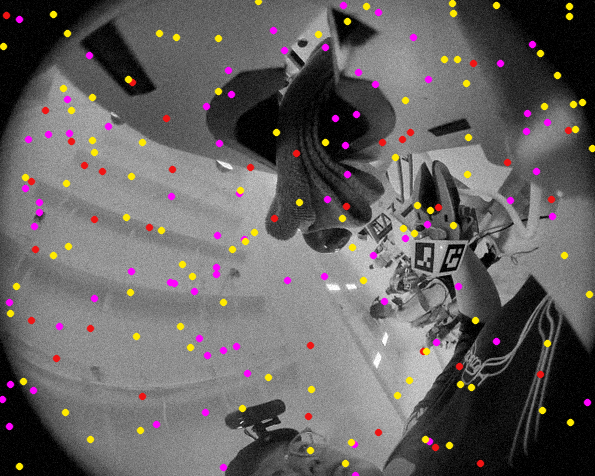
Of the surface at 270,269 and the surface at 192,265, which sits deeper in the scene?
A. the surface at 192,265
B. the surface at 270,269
B
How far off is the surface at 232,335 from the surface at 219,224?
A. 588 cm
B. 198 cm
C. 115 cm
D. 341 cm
D
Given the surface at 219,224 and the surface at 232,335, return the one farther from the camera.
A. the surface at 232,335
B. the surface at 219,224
B
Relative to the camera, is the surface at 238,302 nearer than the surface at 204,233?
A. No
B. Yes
B
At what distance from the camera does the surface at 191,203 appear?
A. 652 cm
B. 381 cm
B
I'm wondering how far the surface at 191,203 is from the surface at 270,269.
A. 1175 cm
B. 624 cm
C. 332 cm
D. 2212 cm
C
